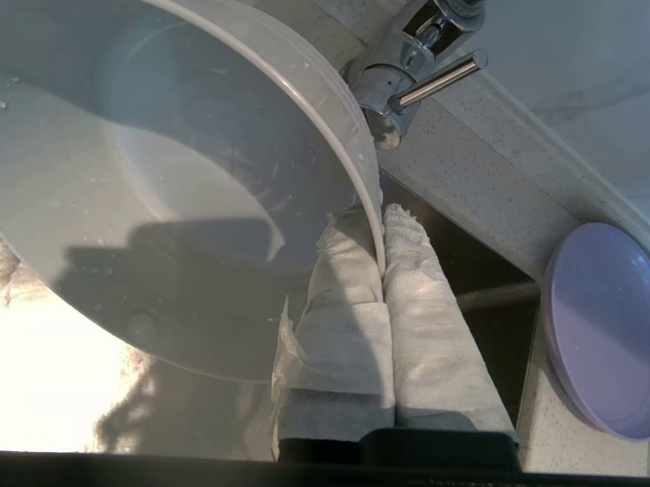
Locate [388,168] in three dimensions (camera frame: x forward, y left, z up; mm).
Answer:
(368, -54, 64)

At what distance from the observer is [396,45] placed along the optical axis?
11.65 inches

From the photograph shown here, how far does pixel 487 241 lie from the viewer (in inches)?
15.83

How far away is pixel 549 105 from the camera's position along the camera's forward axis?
0.372 meters

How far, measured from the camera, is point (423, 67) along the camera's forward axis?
0.976 feet

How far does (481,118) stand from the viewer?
0.396 metres

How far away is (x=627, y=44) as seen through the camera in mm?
314

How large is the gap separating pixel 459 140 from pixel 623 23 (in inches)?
5.82

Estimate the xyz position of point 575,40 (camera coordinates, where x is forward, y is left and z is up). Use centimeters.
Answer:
(32.0, -18.7, 15.2)

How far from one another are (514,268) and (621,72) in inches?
7.21

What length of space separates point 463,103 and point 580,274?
204mm

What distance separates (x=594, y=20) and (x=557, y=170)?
5.99 inches

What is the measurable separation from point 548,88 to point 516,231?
13.2cm

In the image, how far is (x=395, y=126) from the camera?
0.307m

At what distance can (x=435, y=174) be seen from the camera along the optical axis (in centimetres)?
38.7

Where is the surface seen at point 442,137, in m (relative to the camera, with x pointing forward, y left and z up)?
(0.400, -0.108, 0.098)

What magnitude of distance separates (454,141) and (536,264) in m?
0.146

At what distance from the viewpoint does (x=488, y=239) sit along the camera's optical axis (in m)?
0.402
